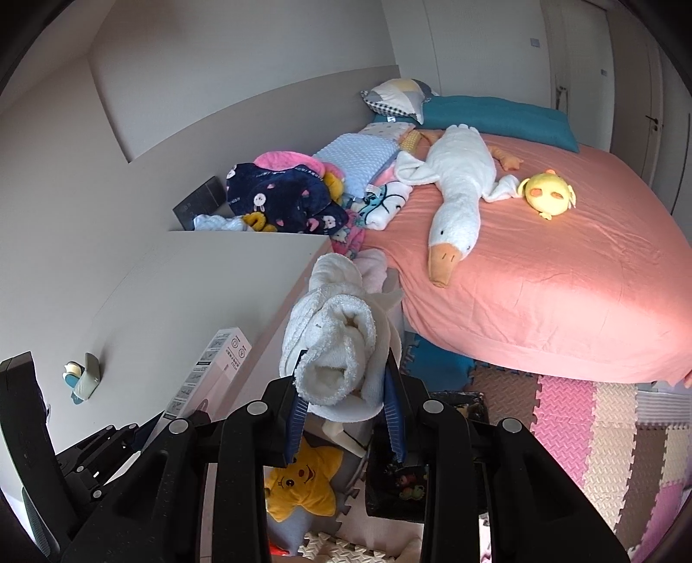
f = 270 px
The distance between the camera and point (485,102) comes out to 1.23 m.
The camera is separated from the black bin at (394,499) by 0.57 m.
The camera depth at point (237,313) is 0.30 m.
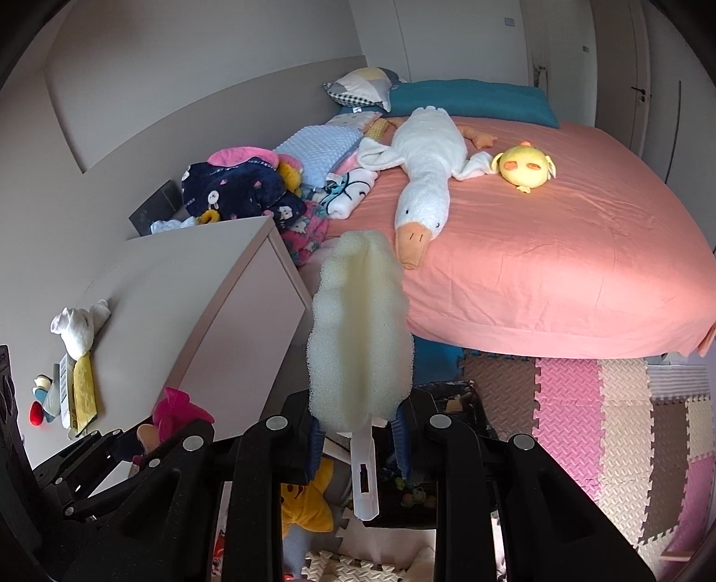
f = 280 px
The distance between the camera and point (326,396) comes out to 0.08 m.
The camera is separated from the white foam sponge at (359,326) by 0.09 m.
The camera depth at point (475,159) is 0.83 m.
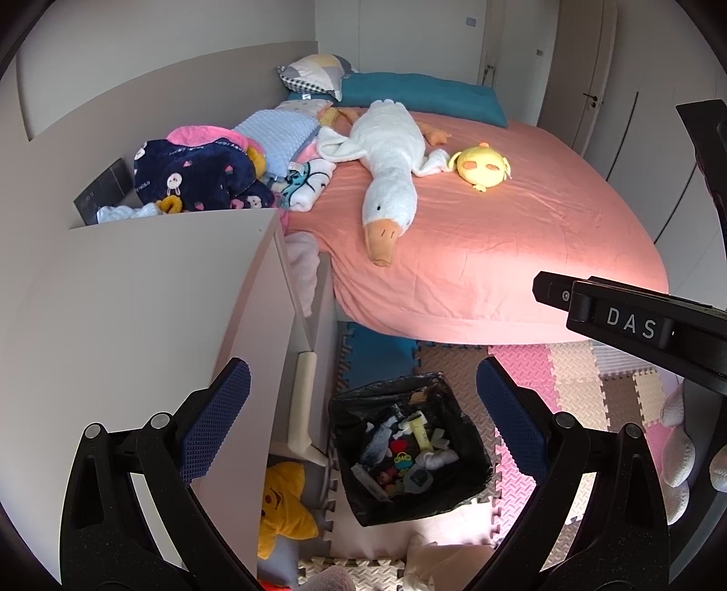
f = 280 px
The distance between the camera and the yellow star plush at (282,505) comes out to 0.58 m.
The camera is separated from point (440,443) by 0.73 m.
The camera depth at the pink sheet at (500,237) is 0.72 m.
